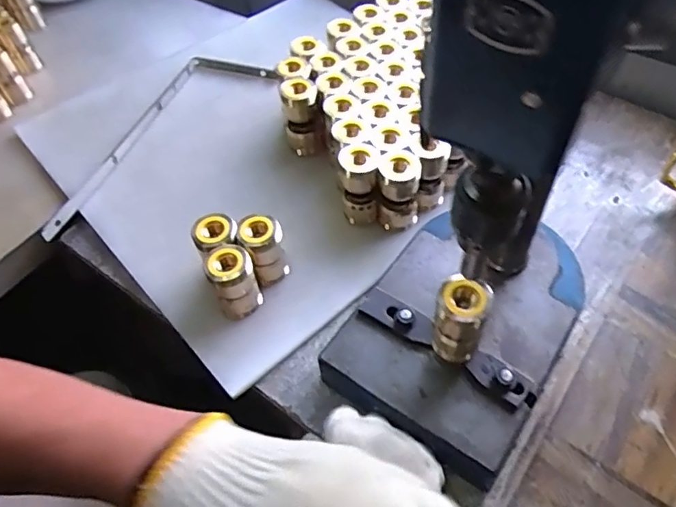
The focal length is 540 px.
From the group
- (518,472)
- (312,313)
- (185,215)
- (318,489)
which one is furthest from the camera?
(185,215)

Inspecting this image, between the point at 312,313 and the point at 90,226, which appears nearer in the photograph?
the point at 312,313

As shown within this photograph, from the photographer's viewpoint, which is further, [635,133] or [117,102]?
[117,102]

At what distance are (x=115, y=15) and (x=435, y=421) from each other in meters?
0.816

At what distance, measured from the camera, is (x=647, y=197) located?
61.7cm

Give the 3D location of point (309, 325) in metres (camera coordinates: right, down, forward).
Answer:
(-0.027, 0.071, 0.545)

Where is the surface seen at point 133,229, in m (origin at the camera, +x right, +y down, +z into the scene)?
(-0.229, -0.028, 0.631)

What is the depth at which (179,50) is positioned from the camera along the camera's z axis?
835 mm

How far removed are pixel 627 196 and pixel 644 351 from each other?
0.205m

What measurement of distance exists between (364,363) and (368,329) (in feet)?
0.109

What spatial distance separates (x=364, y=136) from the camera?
0.566 metres

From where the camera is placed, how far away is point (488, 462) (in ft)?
1.373

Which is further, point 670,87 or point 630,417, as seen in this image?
point 670,87

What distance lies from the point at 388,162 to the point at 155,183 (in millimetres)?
290

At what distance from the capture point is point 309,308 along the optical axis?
556mm

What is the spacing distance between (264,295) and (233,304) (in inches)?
1.74

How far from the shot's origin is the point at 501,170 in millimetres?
251

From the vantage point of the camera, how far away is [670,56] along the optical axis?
62.0 cm

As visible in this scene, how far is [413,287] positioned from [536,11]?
34.8 cm

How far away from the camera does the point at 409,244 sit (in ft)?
1.785

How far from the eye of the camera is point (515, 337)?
47.2 centimetres

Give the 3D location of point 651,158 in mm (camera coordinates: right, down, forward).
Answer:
(395, -120, 649)

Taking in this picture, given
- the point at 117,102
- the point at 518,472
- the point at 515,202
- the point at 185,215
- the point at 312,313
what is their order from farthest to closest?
the point at 117,102 > the point at 185,215 > the point at 312,313 > the point at 518,472 > the point at 515,202
